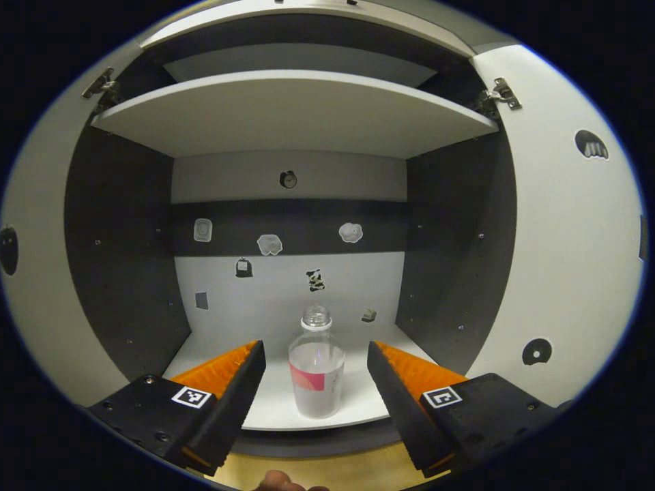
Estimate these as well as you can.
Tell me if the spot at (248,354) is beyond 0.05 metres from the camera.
Yes.
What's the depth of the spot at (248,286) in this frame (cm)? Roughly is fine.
Estimated at 40 centimetres.
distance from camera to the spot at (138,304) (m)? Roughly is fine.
Estimated at 0.22 metres.
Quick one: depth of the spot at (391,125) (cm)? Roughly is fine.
Estimated at 24 centimetres.
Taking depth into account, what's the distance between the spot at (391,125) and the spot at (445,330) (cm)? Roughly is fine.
About 36 centimetres apart.
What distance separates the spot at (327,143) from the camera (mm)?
Around 337 millimetres.
